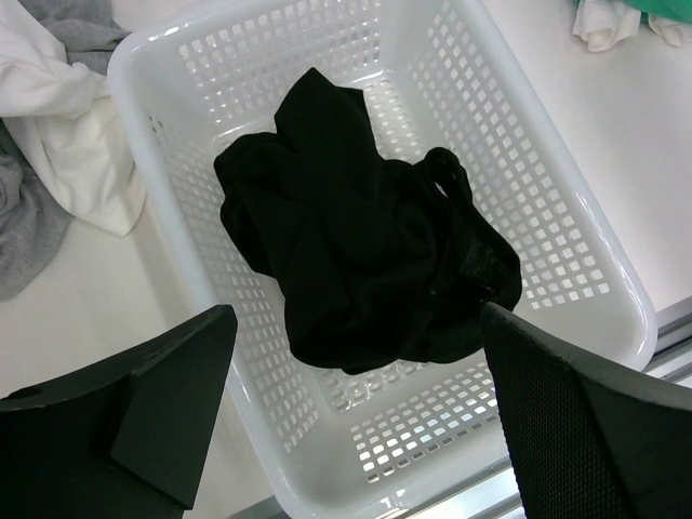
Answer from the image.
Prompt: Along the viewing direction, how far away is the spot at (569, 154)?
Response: 28.6 centimetres

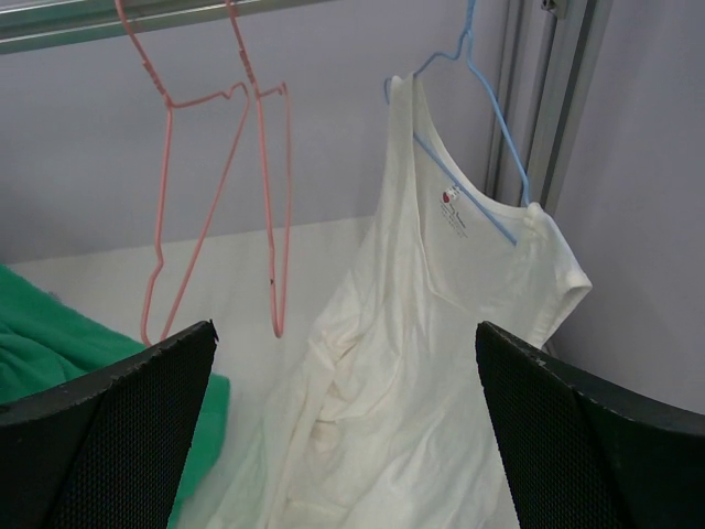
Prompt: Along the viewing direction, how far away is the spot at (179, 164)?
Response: 80.1 centimetres

